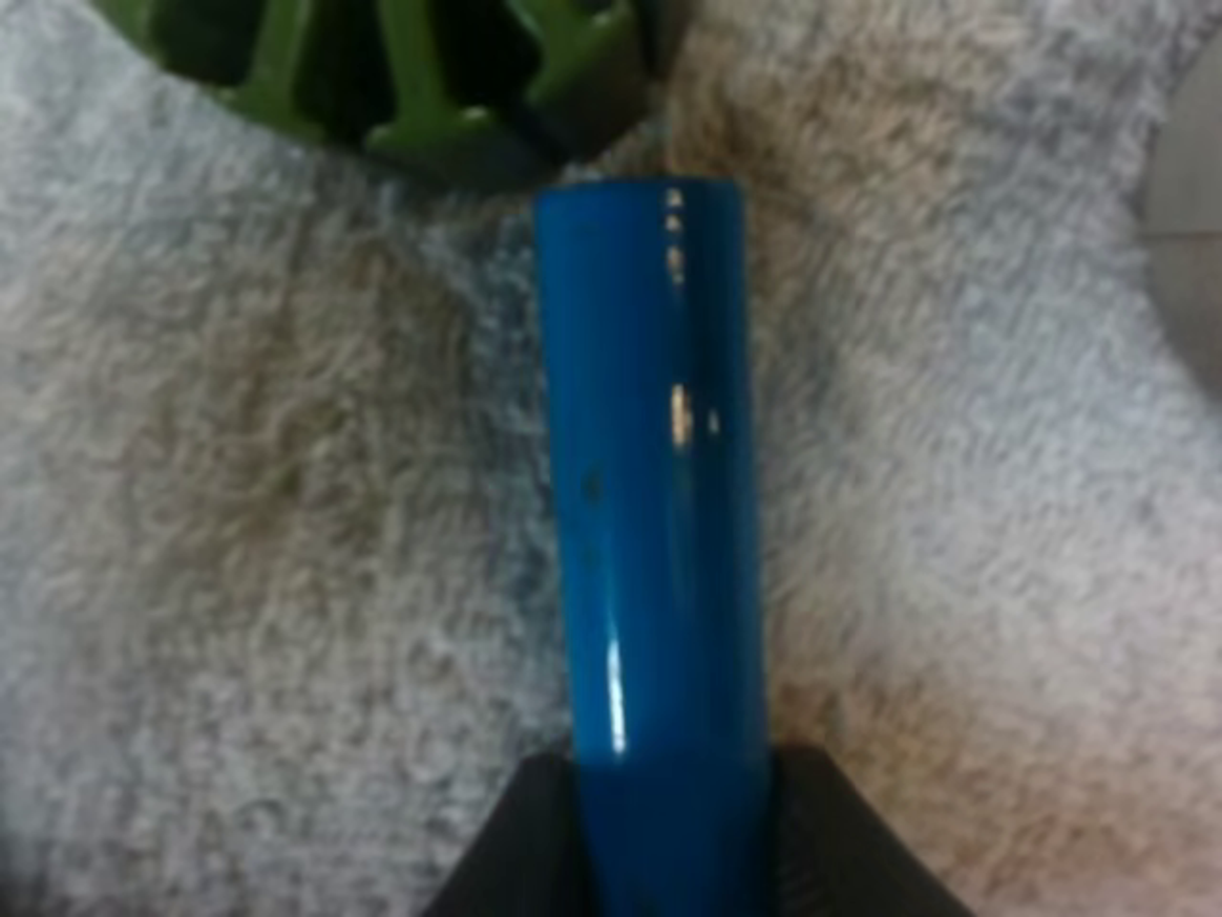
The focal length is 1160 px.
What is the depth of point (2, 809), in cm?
10.9
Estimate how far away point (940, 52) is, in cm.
9.5
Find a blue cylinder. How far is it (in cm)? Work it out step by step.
Location: (659, 497)
Edge pixels: (559, 554), (758, 544)
Size in pixels = √((758 − 559)² + (554 − 544)²) = 199 px
Actual size ≈ 1.4 cm
Depth = focal length × actual size / size in pixels = 1160 × 1.4 / 199 = 8.2 cm
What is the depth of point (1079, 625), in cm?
10.4
